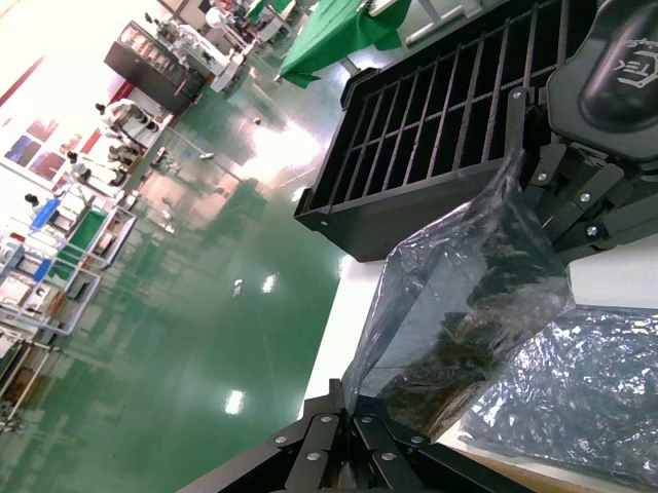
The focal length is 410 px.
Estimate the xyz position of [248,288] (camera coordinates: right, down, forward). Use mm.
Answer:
(-555, 310, 2877)

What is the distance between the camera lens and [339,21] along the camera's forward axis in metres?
1.64

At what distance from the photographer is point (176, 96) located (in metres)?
6.97

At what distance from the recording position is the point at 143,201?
21.895 feet

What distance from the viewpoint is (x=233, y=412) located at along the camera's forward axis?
89.55 inches

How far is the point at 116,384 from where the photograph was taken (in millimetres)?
3601

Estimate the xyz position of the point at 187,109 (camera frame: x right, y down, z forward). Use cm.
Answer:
(-257.9, -251.8, 747.2)

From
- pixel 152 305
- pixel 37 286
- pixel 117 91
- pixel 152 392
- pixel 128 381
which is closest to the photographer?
pixel 152 392

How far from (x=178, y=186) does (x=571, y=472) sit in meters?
5.86

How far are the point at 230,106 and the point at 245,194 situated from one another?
262.6 cm

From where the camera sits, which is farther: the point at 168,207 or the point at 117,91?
the point at 117,91

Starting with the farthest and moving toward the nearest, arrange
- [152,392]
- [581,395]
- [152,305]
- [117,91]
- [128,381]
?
[117,91] → [152,305] → [128,381] → [152,392] → [581,395]

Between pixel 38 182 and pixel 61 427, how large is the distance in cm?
398.7

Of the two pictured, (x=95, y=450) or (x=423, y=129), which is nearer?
(x=423, y=129)

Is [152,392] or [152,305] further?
[152,305]

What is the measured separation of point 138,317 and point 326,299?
2.74m

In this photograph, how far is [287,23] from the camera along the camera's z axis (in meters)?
5.38

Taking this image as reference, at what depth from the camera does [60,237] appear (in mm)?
5326

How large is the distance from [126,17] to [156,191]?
304.0 cm

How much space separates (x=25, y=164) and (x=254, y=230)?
522.2 centimetres

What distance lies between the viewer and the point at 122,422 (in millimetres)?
3125

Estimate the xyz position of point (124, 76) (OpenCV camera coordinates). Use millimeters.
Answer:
(-3394, -2836, 6737)

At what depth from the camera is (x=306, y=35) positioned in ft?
6.21
